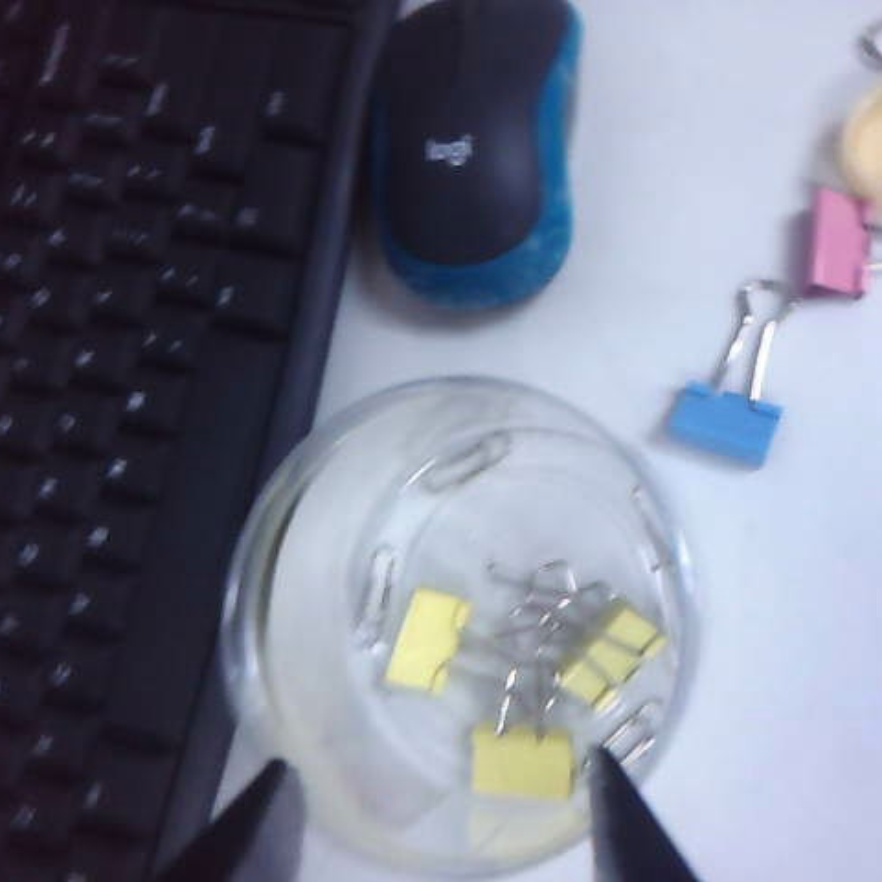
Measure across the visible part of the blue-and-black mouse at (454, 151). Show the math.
Physical size ≈ 5.3 cm
Endpoints: (371, 148), (566, 156)
Size in pixels = √((566 − 371)² + (156 − 148)²) = 195 px
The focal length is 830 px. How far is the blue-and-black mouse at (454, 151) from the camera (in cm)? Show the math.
Distance = focal length × physical size / size in pixels = 830 × 5.3 / 195 = 22.6 cm
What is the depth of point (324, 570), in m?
0.24
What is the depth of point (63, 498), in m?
0.23
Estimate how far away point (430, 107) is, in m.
0.22
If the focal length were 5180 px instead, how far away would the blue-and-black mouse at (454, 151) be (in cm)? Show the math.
Distance = focal length × physical size / size in pixels = 5180 × 5.3 / 195 = 140.8 cm
